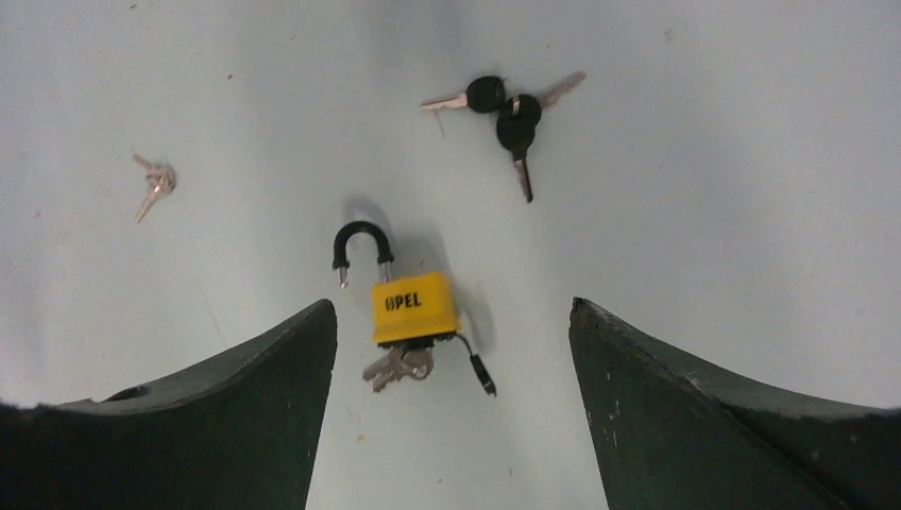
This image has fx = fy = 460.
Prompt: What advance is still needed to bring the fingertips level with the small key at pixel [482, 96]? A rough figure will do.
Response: 17 cm

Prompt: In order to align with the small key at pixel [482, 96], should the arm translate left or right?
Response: right

